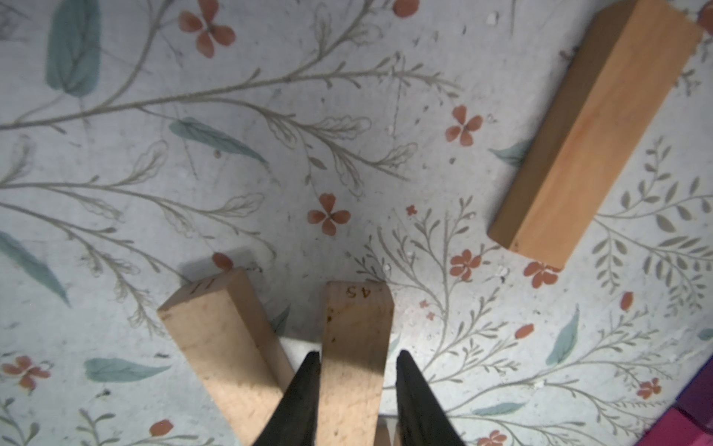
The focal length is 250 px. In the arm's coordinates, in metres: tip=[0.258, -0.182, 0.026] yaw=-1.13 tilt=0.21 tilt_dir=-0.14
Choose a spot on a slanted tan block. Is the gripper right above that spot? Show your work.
Slanted tan block: pixel (360, 304)
Going straight down, the gripper lands at: (356, 363)
Offset right in the picture ≈ 0.001 m
Offset up in the picture ≈ 0.030 m
Picture right, in the arm's axes = (cos(yaw), sin(yaw)) = (cos(-1.13), sin(-1.13)) = (0.427, -0.904)
Picture up, in the arm's axes = (-sin(yaw), cos(yaw)) = (0.904, 0.427)
Move = offset right × picture right + offset up × picture up = 0.001 × (0.427, -0.904) + 0.030 × (0.904, 0.427) = (0.028, 0.012) m
New position = tip + move = (0.258, -0.182) + (0.028, 0.012) = (0.286, -0.170) m
Distance to move = √(0.028² + 0.012²) = 0.030 m
Lined up (within 0.02 m)? 0.030 ≥ 0.02, so no
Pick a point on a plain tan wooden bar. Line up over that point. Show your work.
Plain tan wooden bar: pixel (642, 38)
Going straight down, the gripper lands at: (356, 363)
Offset right in the picture ≈ 0.080 m
Offset up in the picture ≈ 0.102 m
Picture right, in the arm's axes = (cos(yaw), sin(yaw)) = (cos(-1.13), sin(-1.13)) = (0.427, -0.904)
Picture up, in the arm's axes = (-sin(yaw), cos(yaw)) = (0.904, 0.427)
Move = offset right × picture right + offset up × picture up = 0.080 × (0.427, -0.904) + 0.102 × (0.904, 0.427) = (0.126, -0.029) m
New position = tip + move = (0.258, -0.182) + (0.126, -0.029) = (0.384, -0.211) m
Distance to move = √(0.126² + (-0.029)²) = 0.129 m
Lined up before the move (within 0.02 m)? 0.129 ≥ 0.02, so no
